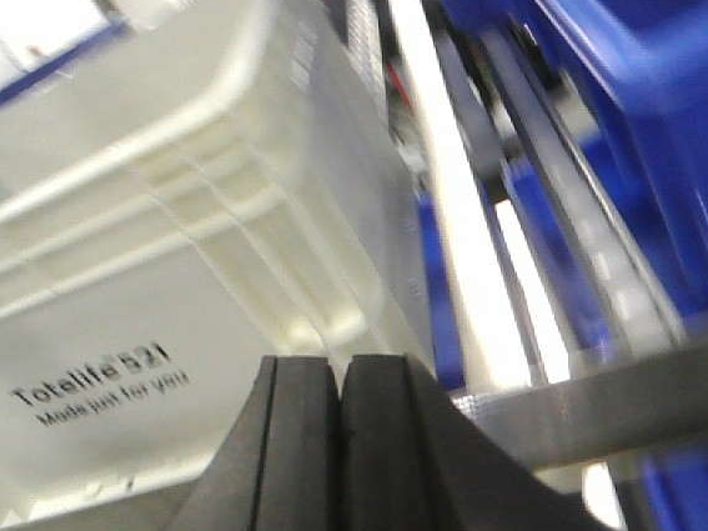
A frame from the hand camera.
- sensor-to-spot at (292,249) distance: 30 cm
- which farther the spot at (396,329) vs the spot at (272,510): the spot at (396,329)
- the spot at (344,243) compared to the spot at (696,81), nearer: the spot at (696,81)
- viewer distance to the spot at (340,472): 8 cm
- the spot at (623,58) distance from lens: 23 cm
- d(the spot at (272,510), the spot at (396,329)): 28 cm
